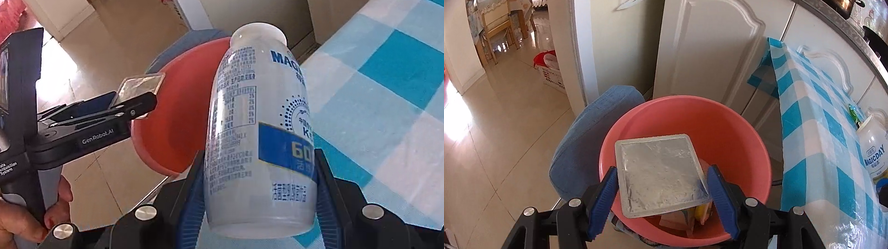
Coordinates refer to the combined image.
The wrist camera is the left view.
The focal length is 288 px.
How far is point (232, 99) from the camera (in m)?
0.11
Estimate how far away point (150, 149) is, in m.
0.32
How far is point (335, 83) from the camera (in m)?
0.20
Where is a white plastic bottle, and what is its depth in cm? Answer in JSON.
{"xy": [257, 141], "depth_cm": 9.6}
